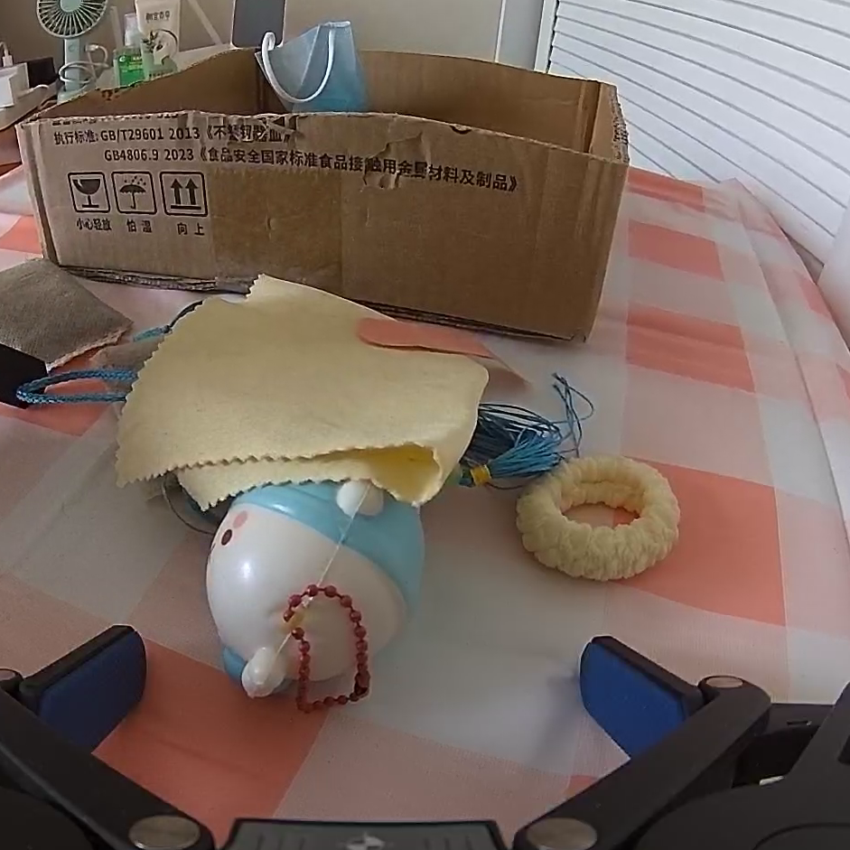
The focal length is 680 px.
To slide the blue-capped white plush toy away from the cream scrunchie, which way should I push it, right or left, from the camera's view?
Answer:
left
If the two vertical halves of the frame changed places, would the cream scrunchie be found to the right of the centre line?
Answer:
no
